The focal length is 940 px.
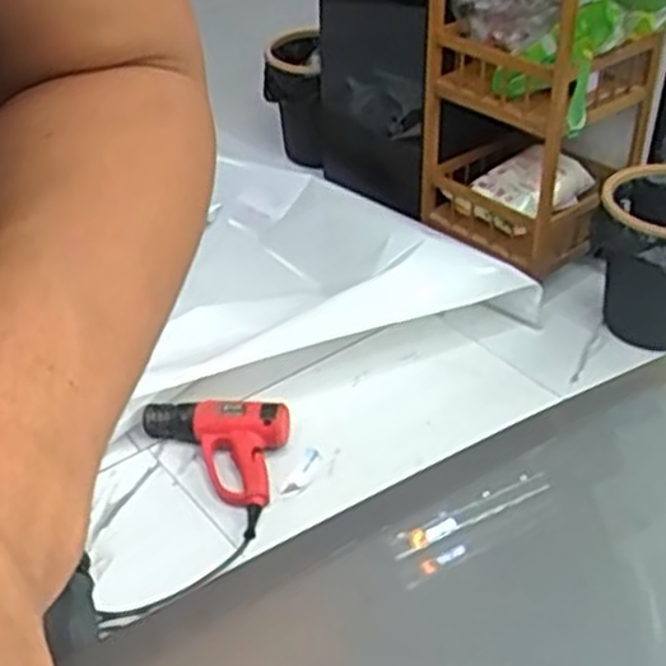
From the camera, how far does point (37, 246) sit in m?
0.253

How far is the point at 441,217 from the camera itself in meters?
1.956

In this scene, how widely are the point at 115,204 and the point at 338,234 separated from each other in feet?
5.645

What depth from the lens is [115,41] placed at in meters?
0.318

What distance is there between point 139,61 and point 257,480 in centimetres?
118.8

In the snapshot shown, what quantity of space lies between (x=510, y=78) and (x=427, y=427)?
2.036 feet

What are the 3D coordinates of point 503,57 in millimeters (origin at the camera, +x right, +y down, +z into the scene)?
(291, -469, 1579)

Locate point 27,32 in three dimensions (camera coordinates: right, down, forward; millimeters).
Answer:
(-101, -100, 307)

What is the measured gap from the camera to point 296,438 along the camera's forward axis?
5.345 ft

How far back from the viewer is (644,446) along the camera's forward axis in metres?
1.365

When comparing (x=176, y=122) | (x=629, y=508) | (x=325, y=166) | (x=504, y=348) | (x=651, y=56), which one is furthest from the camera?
(x=325, y=166)

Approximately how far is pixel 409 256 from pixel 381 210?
0.189 m

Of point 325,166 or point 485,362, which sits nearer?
point 485,362

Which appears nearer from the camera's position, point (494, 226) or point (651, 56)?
point (651, 56)

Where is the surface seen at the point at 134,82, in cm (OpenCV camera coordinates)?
(-6.9, -8.7, 32.1)

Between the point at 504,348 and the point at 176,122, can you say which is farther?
the point at 504,348

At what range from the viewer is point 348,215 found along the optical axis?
2.009 metres

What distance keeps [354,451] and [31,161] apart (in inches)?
52.04

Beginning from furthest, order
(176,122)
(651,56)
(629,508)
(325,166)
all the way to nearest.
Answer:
(325,166)
(651,56)
(629,508)
(176,122)

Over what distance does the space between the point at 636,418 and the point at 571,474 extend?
0.739 ft

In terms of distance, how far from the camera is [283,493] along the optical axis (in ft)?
4.900

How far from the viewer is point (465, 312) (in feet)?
5.990

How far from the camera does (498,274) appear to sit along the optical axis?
1.828 metres
